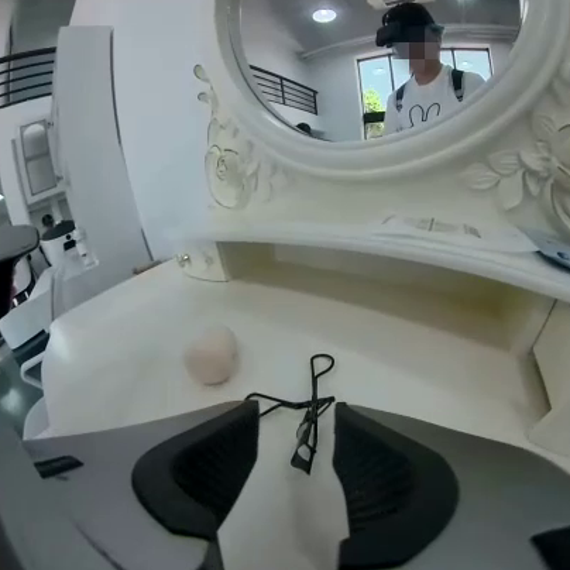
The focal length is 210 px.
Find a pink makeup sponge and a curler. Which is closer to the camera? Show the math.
Pink makeup sponge: at (210, 353), depth: about 15.8 cm
Curler: at (304, 431), depth: about 12.4 cm
Compare the depths: 12.4 < 15.8
Closer to the camera: curler
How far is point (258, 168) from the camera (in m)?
0.325
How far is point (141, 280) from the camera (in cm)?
41.4
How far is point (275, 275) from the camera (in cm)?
34.0
